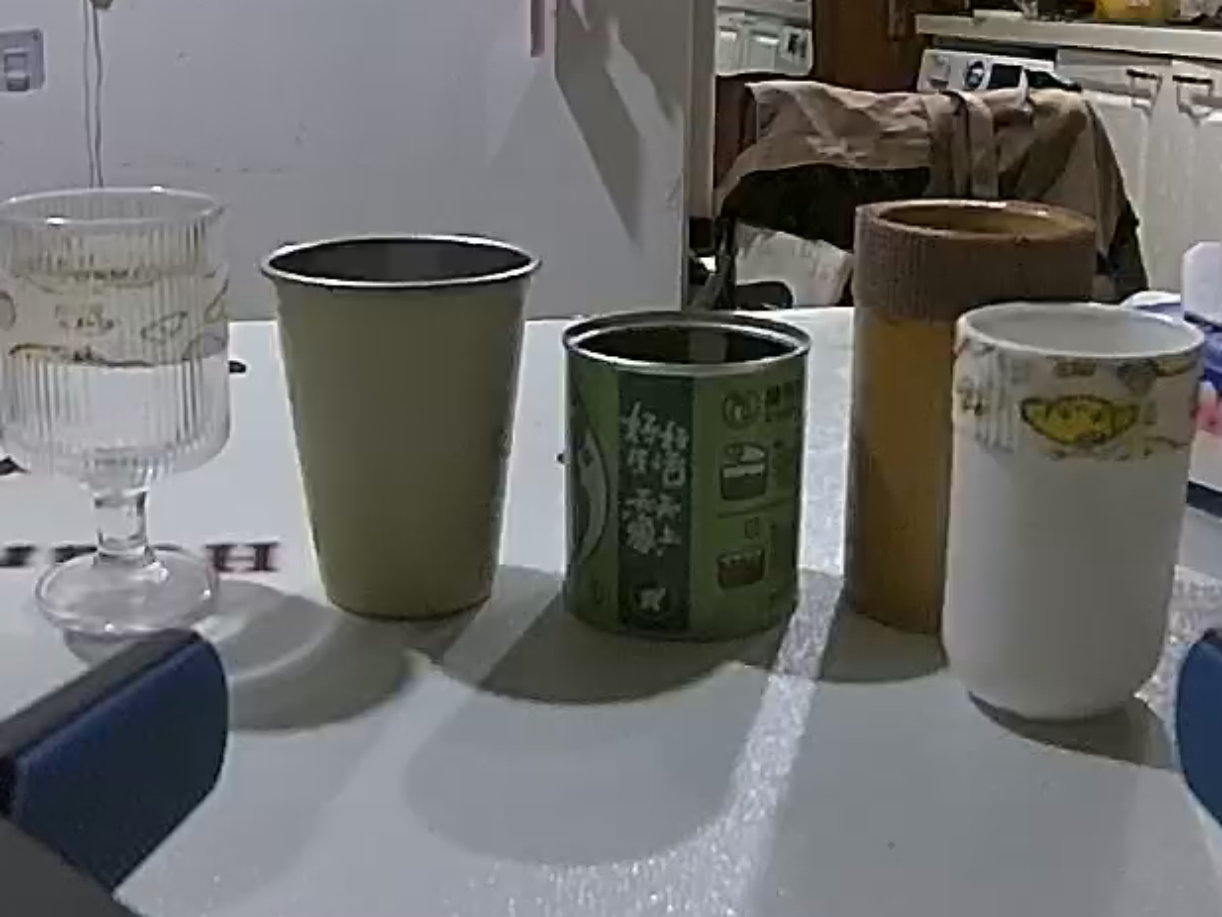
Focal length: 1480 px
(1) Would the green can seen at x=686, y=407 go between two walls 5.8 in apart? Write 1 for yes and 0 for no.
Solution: 1
